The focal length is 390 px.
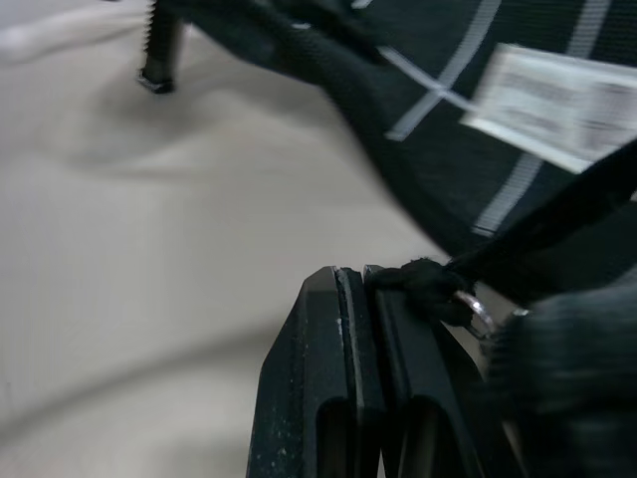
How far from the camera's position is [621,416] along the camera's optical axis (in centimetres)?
5.1

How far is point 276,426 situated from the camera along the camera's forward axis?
5.5 centimetres

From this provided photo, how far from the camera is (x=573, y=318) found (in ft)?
0.200

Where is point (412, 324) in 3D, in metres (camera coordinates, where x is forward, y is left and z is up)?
(0.067, -0.017, -0.015)

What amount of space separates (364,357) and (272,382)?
0.050 feet

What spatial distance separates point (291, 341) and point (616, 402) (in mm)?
47

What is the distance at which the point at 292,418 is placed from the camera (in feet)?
0.182

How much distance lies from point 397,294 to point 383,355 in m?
0.013

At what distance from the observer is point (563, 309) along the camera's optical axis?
0.208 feet

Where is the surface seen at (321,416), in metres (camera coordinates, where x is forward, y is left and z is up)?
(0.056, -0.001, -0.025)

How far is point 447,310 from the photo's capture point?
0.071 m

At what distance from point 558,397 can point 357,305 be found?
33mm

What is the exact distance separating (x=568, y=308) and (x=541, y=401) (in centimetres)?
1.7

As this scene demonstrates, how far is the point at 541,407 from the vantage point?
0.055m

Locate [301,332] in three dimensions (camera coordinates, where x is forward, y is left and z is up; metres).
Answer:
(0.067, 0.002, -0.016)

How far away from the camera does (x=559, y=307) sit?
2.52 inches

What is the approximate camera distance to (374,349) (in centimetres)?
6.4
